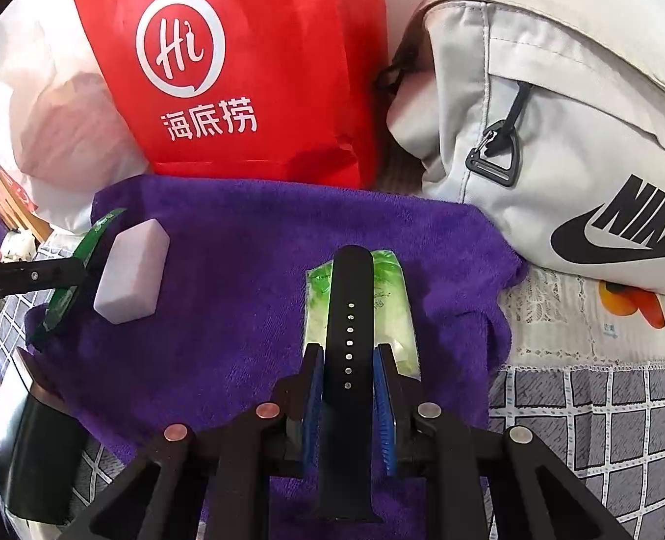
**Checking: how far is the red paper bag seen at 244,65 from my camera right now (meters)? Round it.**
About 0.15 m.

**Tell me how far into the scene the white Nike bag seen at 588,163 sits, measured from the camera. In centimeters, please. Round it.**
About 11 cm.

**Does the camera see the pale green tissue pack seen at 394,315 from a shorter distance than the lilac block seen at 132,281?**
Yep.

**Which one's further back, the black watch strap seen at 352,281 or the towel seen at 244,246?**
The towel.

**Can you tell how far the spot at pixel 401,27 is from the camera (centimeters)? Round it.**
About 19 cm.

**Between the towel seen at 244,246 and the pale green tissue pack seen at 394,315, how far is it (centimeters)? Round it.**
About 13 cm.

